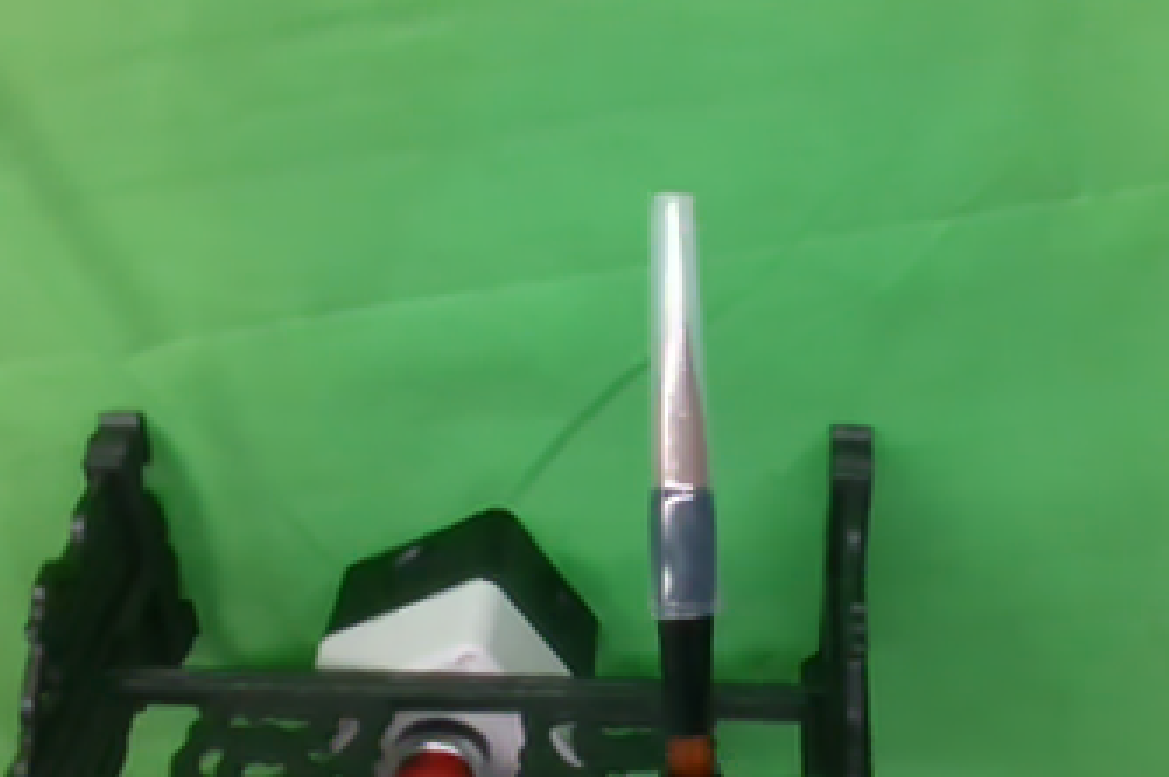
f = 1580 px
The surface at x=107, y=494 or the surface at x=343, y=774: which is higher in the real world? The surface at x=343, y=774.
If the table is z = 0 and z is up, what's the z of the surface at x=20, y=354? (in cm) 0.0 centimeters.
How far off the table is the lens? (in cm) 41.0 centimeters.
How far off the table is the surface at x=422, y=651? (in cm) 5.4 centimeters.
